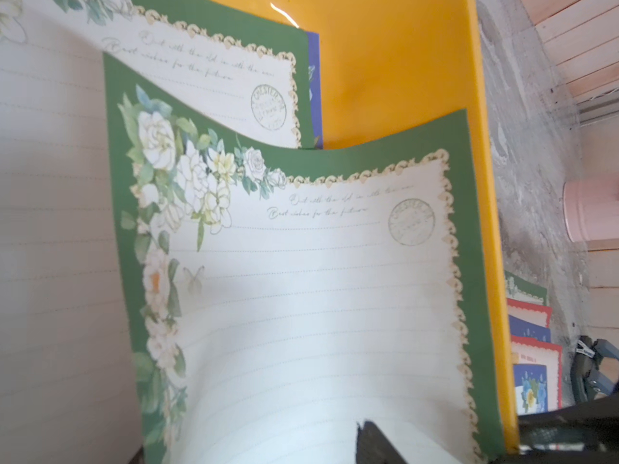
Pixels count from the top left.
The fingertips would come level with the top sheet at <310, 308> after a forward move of 5.4 cm.
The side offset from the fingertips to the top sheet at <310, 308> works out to 2.0 cm to the right.
